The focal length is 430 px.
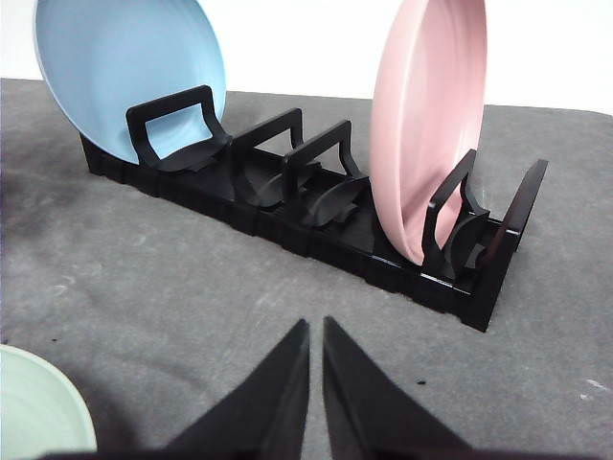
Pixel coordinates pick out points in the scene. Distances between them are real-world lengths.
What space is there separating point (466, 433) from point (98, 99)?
0.400m

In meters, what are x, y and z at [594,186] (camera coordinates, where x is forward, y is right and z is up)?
(0.467, 0.299, 0.046)

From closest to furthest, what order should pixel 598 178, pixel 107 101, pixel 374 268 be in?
pixel 374 268 < pixel 107 101 < pixel 598 178

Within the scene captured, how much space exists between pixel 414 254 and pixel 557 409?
4.57 inches

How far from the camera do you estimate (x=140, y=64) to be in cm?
43.5

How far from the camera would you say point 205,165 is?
0.442 meters

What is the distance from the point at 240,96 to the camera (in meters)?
0.679

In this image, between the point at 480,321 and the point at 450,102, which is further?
the point at 450,102

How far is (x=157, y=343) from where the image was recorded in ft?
0.873

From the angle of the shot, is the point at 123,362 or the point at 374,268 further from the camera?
the point at 374,268

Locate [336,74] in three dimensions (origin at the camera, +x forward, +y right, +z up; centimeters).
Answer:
(66.6, 3.3, 23.7)

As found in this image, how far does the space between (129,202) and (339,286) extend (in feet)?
0.708

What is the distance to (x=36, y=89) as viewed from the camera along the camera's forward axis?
2.180ft

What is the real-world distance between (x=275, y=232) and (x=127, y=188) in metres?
0.170

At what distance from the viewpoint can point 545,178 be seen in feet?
1.563

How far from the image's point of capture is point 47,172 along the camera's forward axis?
1.439ft

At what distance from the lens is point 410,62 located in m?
0.225

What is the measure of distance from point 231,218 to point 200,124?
0.509 feet

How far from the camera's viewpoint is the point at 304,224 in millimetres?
335

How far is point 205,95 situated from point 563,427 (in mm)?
412

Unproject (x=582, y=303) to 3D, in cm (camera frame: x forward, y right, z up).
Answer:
(31.3, 19.2, -5.3)

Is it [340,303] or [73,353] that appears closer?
[73,353]

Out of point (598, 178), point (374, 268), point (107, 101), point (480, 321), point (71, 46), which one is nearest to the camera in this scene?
point (480, 321)
